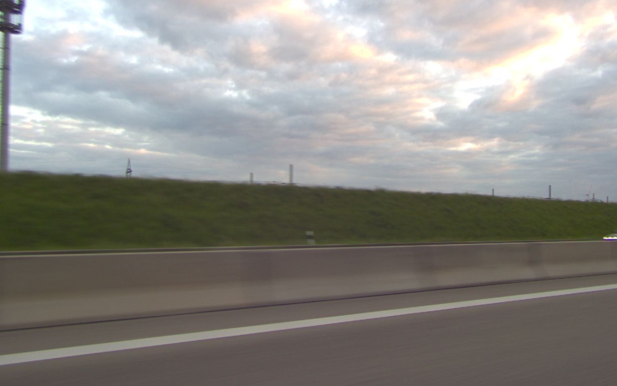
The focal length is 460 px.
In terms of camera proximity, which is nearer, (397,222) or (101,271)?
(101,271)

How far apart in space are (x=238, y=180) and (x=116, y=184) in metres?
9.05

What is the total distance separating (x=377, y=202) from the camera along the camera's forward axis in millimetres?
39982

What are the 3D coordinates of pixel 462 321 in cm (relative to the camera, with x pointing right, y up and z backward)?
(217, -174, -648)

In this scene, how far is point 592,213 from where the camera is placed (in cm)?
5650

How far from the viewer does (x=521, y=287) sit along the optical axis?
31.4 ft

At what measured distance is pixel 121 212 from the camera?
2774 centimetres

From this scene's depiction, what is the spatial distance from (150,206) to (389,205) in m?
20.2

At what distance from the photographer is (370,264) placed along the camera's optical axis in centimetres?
824

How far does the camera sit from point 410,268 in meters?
8.66

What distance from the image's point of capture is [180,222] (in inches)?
1137

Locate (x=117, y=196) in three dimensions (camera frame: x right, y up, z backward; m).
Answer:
(-12.04, -0.20, -29.26)

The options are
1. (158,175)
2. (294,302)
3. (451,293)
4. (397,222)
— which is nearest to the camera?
(294,302)

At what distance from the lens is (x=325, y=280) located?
768 centimetres

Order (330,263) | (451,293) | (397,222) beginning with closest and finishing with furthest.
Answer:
(330,263), (451,293), (397,222)

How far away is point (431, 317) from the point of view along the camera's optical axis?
261 inches

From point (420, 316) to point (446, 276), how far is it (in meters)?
2.57

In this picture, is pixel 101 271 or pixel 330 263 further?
pixel 330 263

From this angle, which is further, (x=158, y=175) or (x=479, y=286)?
(x=158, y=175)

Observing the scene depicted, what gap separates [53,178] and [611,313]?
98.8ft

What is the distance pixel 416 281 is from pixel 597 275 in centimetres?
608

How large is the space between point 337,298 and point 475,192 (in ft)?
148

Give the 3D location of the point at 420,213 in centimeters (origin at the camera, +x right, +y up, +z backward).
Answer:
(986, -170, -4085)
